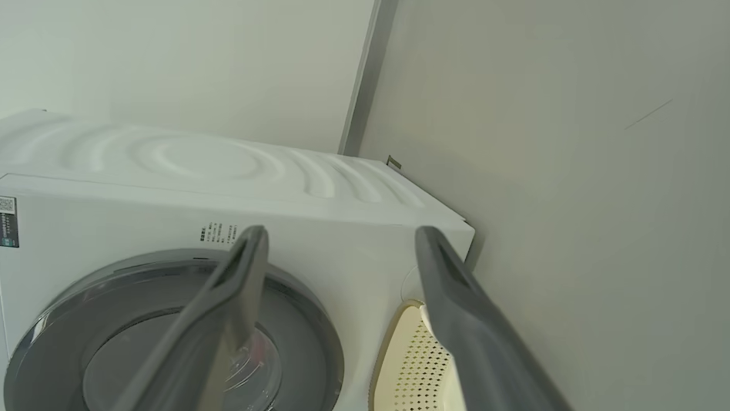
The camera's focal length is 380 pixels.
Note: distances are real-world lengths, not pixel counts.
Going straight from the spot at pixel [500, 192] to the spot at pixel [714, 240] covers 286 millimetres.
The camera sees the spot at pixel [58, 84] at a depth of 783 millimetres.
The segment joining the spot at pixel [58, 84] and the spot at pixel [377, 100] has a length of 802 millimetres.
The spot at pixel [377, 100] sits 1114 millimetres from the camera.
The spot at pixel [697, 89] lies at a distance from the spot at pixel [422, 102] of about 535 millimetres.
